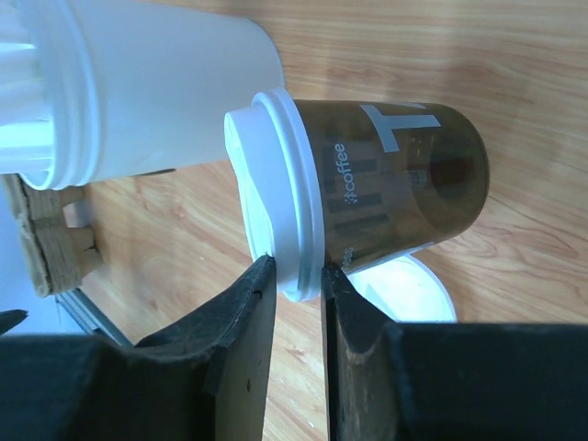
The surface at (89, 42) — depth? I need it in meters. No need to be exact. Roughly 0.19 m.
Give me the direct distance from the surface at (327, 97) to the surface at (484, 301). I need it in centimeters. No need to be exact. Somewhere around 16 cm.
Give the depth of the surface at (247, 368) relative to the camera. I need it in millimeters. The camera is 92 mm from the surface at (247, 368).
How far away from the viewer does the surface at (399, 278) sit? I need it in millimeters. Maybe 251 mm.
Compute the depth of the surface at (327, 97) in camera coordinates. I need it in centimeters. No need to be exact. The camera is 26 cm from the surface at (327, 97).
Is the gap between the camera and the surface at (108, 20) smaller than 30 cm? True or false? true
